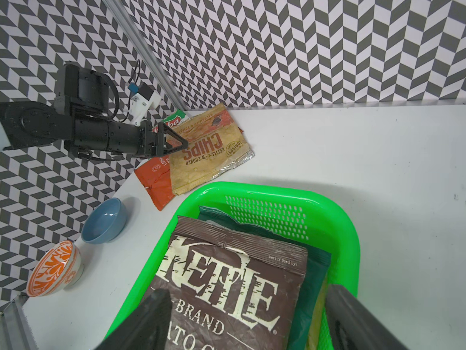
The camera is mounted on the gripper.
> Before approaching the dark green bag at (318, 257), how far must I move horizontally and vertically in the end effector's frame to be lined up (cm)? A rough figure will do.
10 cm right and 10 cm down.
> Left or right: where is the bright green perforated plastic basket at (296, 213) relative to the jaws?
Right.
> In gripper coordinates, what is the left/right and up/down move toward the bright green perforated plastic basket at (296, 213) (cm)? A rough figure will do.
9 cm right and 8 cm down.
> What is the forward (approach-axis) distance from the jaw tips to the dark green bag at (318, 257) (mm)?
~119 mm.
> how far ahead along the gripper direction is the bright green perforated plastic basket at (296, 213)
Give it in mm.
~166 mm.
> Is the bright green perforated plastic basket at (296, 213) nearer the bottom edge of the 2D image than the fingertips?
No.
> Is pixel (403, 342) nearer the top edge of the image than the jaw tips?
No.
